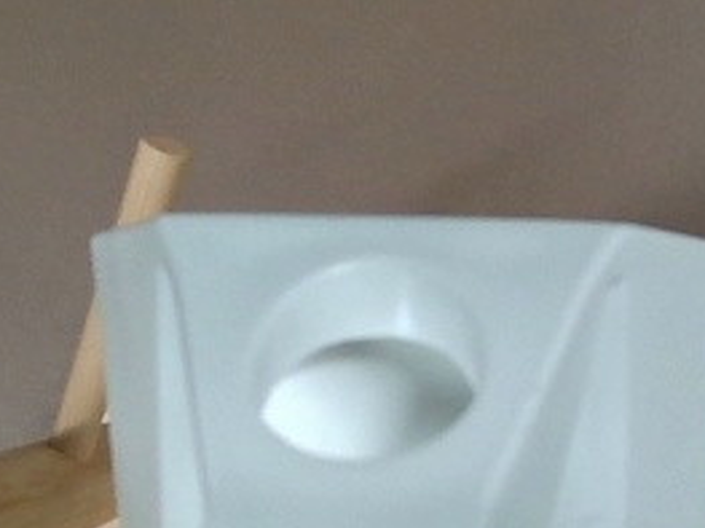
**In three-dimensional space, how far apart are the point at (518, 285) and the point at (140, 347)? No need to be exact.**
2in

**Depth of the point at (703, 331) from the viewer? No need to be exact.**
6in

**How do the point at (170, 111) and the point at (617, 515) compare, which is closer to the camera?**
the point at (617, 515)

**Quick one: depth of the point at (518, 285)? No need to be exact.**
5in

